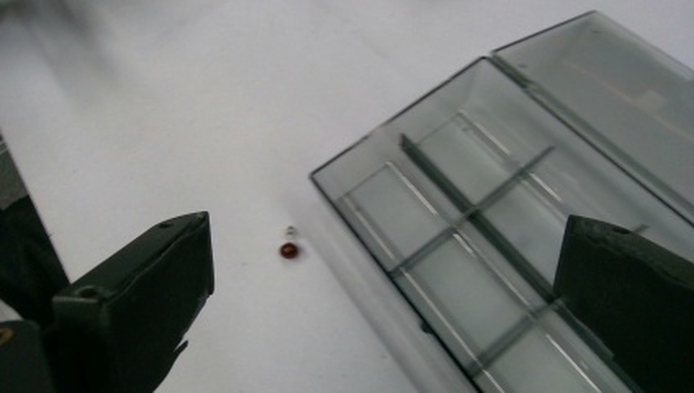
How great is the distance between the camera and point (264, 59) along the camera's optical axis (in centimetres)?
27.5

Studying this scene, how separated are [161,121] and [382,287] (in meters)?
0.200

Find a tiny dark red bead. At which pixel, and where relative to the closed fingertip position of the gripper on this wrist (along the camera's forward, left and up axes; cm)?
(288, 251), offset (9.5, 4.2, -2.5)

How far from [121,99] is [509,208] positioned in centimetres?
29.1

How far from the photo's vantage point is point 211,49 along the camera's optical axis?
285 mm

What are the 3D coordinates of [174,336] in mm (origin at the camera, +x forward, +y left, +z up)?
(71, 35, -28)

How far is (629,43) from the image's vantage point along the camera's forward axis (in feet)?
0.795

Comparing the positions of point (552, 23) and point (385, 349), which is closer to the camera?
point (385, 349)

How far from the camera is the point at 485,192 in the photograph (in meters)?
0.215

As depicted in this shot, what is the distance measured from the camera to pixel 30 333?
0.165ft

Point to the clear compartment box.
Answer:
(491, 228)

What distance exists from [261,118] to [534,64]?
0.640 feet

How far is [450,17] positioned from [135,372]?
292mm

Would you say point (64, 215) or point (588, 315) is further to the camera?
point (64, 215)

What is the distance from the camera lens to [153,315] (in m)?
0.064

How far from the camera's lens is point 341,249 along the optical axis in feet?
0.693

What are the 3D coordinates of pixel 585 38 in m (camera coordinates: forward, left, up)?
(0.248, -0.168, 0.111)

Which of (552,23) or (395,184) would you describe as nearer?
(395,184)

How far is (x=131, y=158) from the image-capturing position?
0.829 feet
